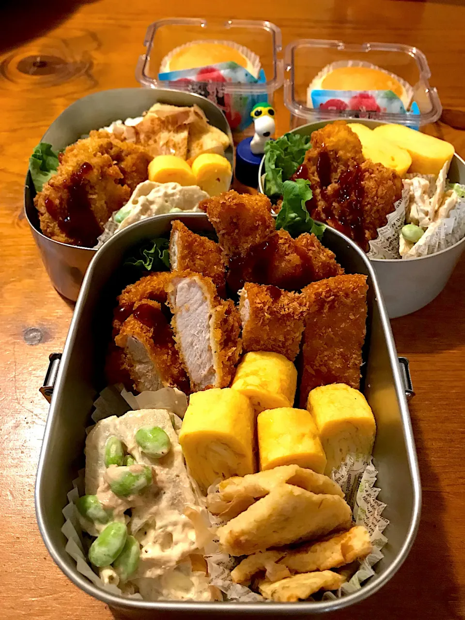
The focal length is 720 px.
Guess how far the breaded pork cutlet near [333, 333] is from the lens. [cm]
about 27.0 centimetres
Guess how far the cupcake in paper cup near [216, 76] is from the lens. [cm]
about 41.5 centimetres
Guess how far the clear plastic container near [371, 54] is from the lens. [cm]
about 46.1 centimetres
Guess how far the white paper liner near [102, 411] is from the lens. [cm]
about 27.3 centimetres
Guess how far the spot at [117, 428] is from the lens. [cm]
about 25.4 centimetres
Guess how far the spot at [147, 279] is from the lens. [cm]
about 28.9 centimetres
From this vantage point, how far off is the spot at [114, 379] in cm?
about 28.0 centimetres
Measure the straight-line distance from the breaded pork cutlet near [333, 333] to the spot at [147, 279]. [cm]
about 7.8 centimetres
